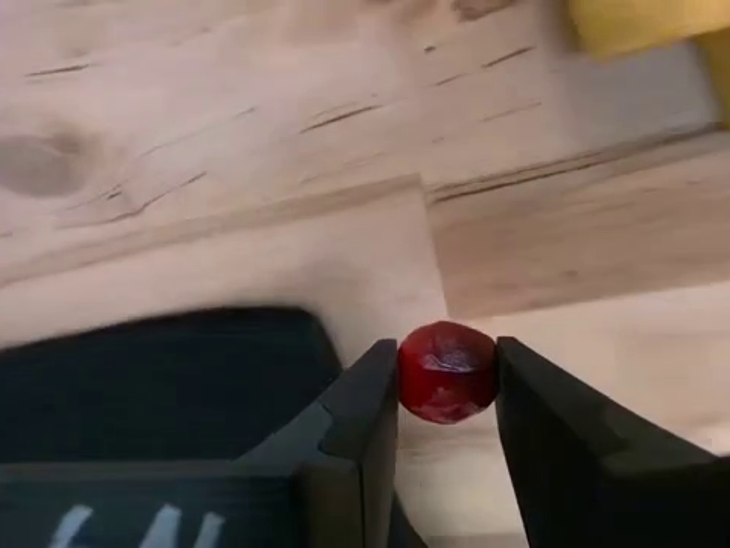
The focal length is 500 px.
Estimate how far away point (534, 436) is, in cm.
7.9
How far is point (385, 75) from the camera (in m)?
0.115
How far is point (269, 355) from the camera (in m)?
0.139
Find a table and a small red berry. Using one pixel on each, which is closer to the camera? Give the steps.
Table: pixel (213, 181), depth ≈ 12.9 cm
Small red berry: pixel (444, 370), depth ≈ 9.8 cm
Compare the depths: 9.8 < 12.9
Closer to the camera: small red berry
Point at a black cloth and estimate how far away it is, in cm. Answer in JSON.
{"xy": [108, 398], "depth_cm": 15.6}
